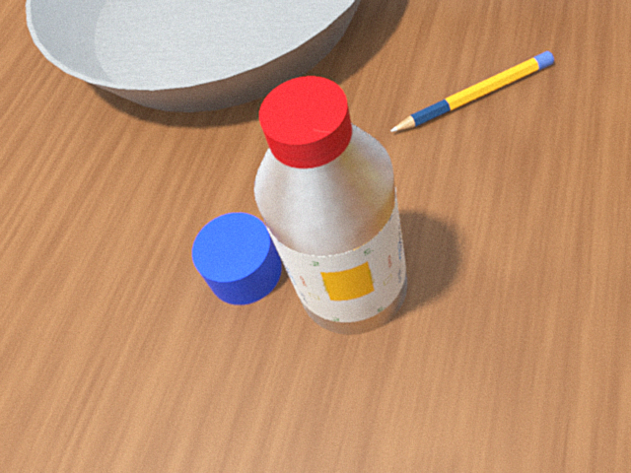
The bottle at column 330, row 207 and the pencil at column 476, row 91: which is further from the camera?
the pencil

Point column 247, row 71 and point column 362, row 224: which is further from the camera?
point column 247, row 71

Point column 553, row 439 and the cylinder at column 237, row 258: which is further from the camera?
the cylinder at column 237, row 258

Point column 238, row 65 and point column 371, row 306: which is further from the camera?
point column 238, row 65

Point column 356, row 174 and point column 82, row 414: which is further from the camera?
point column 82, row 414

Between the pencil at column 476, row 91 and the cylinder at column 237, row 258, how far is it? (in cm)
about 16.7 cm

